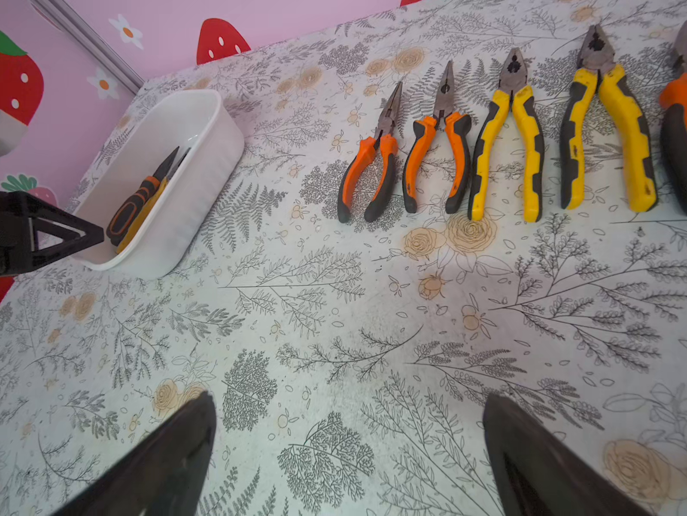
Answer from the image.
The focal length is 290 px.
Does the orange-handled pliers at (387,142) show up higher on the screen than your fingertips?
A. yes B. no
A
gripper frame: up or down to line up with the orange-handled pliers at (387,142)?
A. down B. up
B
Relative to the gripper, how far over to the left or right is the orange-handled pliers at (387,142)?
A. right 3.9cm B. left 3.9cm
A
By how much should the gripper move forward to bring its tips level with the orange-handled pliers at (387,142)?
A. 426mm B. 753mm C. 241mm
C
